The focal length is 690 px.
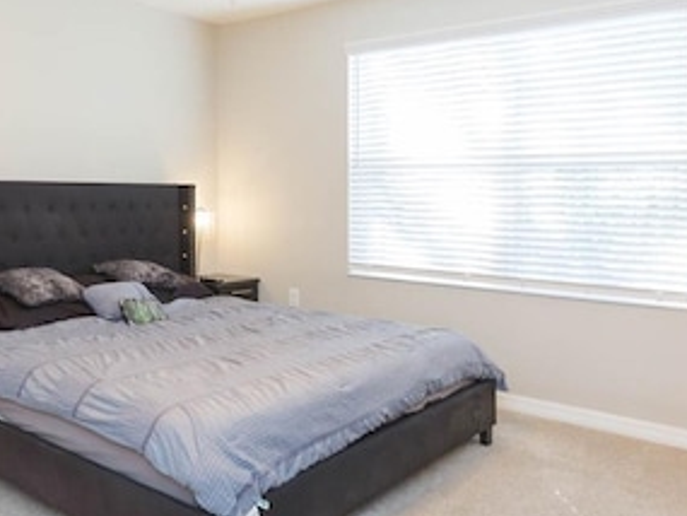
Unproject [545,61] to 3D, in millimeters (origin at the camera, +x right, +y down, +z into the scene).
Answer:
(1063, -1099, 4134)

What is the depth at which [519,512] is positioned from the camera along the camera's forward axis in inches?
118

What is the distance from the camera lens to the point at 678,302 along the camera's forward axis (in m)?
3.96

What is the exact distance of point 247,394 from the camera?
2.36 m

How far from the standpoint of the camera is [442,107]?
4.47 metres

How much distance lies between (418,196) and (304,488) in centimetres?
256

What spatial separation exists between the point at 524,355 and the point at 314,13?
256 centimetres

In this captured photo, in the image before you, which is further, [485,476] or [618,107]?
[618,107]

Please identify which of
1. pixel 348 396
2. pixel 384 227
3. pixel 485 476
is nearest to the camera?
pixel 348 396

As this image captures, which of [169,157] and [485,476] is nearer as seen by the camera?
[485,476]

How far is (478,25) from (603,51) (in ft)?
2.19

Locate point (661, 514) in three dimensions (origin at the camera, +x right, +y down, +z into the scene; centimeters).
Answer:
(115, 96, 313)

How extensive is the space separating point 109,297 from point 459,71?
2480mm

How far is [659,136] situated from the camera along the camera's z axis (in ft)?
12.8

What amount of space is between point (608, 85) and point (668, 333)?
1.28m

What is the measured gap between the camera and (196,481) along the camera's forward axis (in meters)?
2.00

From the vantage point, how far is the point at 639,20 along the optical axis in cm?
390

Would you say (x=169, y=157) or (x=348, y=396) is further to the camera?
(x=169, y=157)

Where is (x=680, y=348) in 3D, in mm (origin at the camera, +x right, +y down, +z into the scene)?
(1572, 415, 3961)

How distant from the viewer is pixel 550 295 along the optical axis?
425cm

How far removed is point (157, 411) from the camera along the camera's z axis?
217 cm

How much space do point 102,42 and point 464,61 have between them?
2.27m

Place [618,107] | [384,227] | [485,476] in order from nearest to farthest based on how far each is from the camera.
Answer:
[485,476], [618,107], [384,227]
